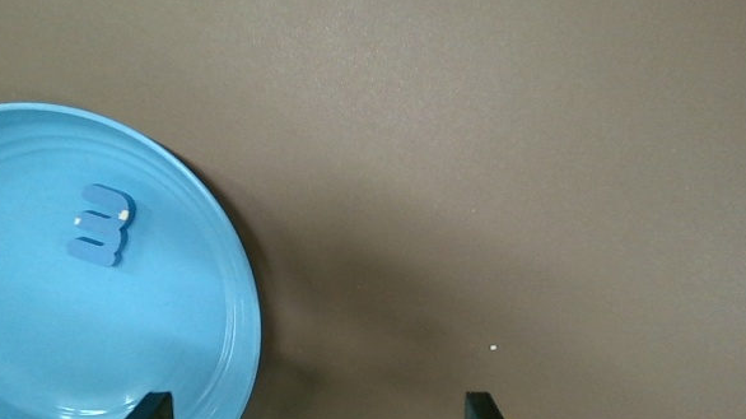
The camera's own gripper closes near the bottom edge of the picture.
How far up or down in the gripper frame must the TCP shift to be aligned with the blue plate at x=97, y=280?
[A] down: 2.3 cm [B] up: 2.3 cm
=> B
Relative to where the hand is now, is the blue plate left or right?
[A] left [B] right
=> A
What's the camera's distance to the blue plate?
[A] 71.6 cm [B] 41.7 cm [C] 24.3 cm [D] 14.1 cm
=> C
